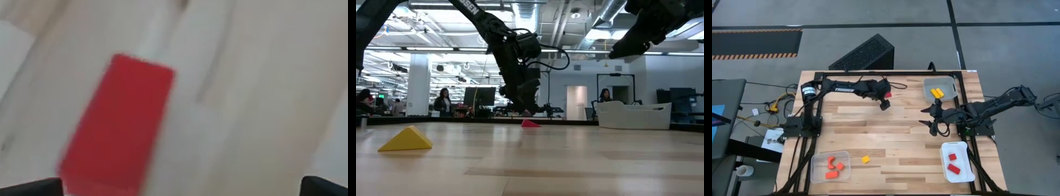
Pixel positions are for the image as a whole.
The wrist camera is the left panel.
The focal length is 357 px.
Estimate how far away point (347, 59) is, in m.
0.149
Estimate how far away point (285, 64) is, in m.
0.150
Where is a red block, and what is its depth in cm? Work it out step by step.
Location: (116, 129)
Edges: (80, 121), (155, 143)
Size in the image = √((155 − 80)² + (143 − 121)²) = 78 px
True size ≈ 2.9 cm
Distance = focal length × true size / size in the image = 357 × 2.9 / 78 = 13.3 cm
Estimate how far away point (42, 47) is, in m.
0.160
